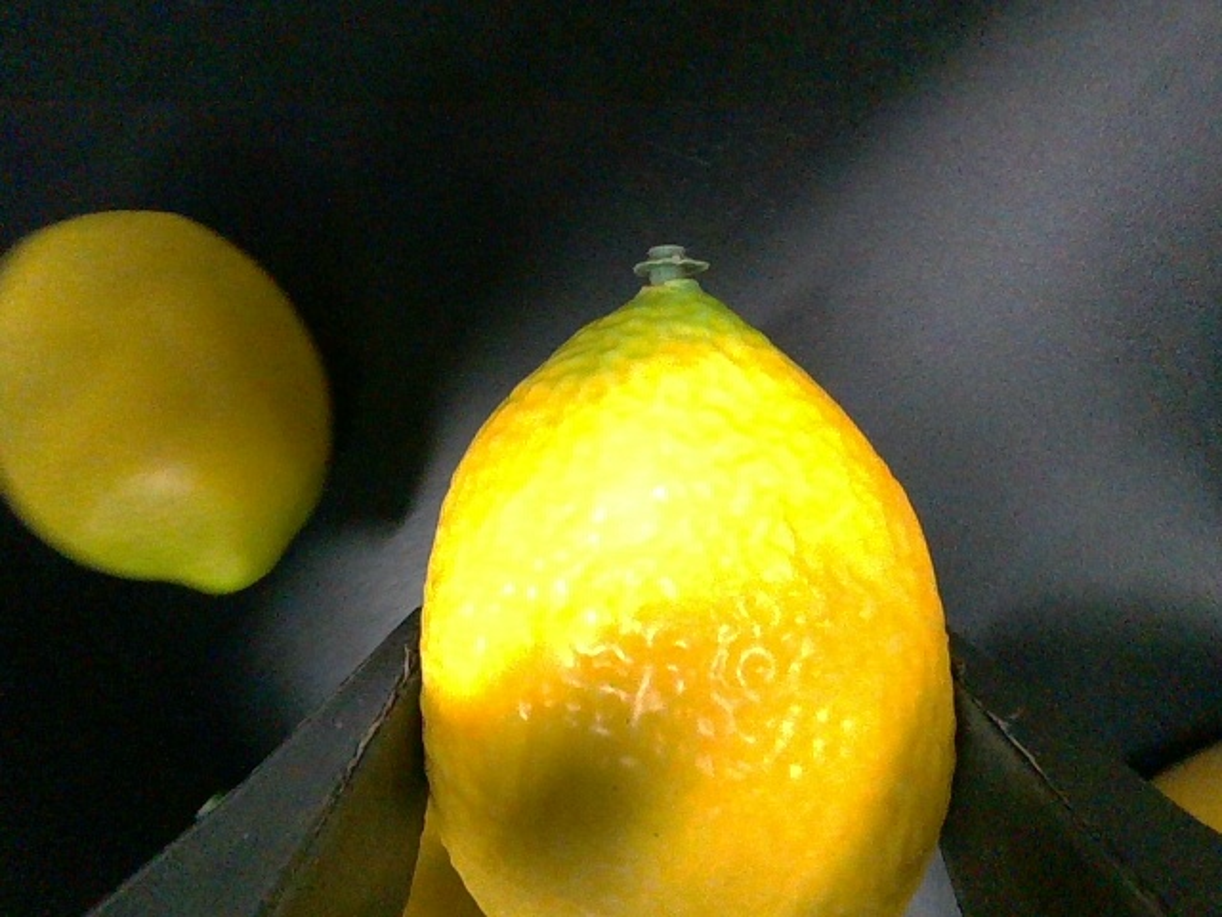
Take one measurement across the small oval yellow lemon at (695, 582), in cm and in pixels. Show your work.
True size ~ 5.5 cm
Endpoints: (426, 582), (936, 582)
Size in pixels = 936 - 426 = 510 px
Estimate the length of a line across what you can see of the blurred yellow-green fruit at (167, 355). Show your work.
True size ~ 6.8 cm
Endpoints: (167, 214), (167, 581)
Size in pixels = 581 - 214 = 367 px
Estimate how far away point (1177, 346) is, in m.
0.127
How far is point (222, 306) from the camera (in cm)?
13.7
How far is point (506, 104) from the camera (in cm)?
15.5
